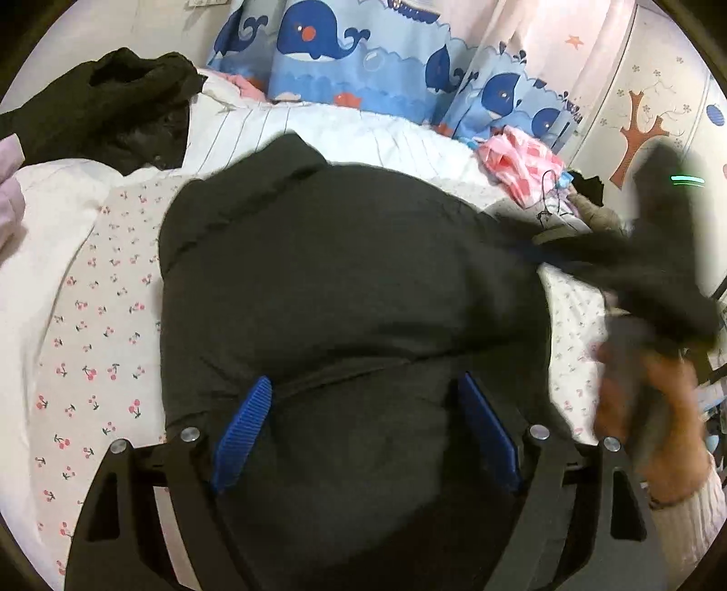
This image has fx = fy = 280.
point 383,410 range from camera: 106 mm.
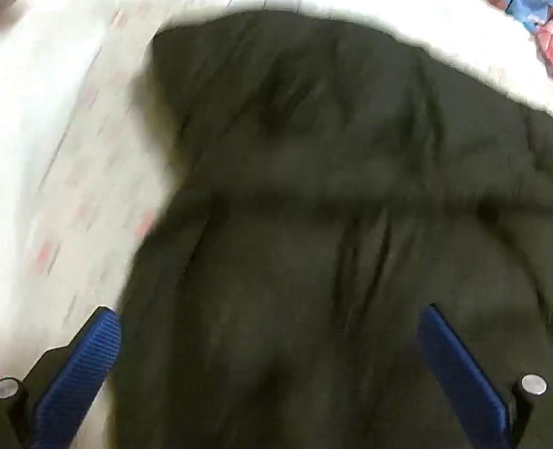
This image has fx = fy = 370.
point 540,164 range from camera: 339 mm.
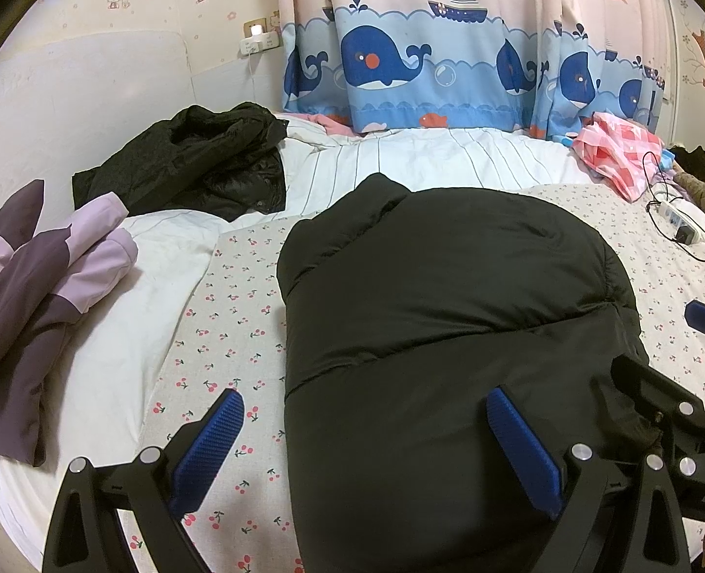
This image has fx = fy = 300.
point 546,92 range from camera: 708 mm.
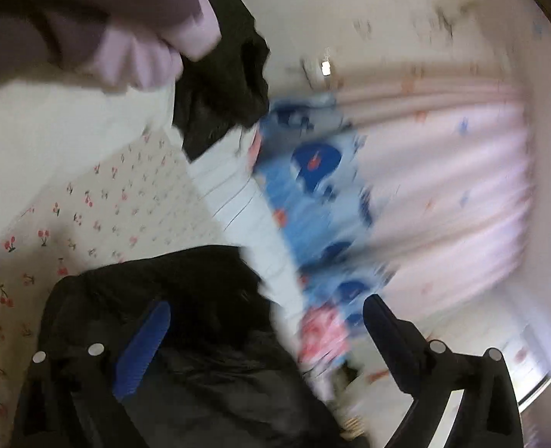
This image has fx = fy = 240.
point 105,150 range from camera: 197 mm.
